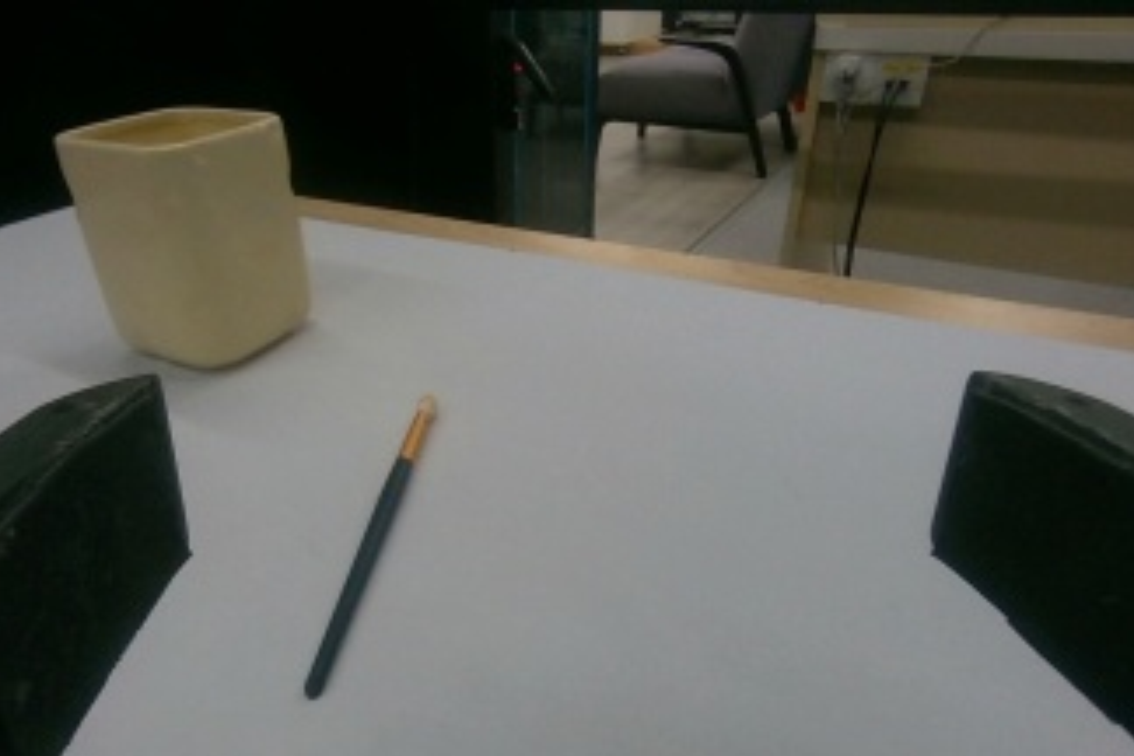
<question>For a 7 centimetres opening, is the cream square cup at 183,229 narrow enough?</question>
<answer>nope</answer>
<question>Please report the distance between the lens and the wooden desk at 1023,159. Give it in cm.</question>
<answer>about 131.4 centimetres</answer>
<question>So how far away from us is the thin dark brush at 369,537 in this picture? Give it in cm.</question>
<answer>about 26.4 centimetres</answer>
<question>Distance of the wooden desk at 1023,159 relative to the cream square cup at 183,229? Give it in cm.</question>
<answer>about 147.8 centimetres</answer>
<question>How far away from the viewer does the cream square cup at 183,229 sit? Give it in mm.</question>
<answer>about 340 millimetres</answer>
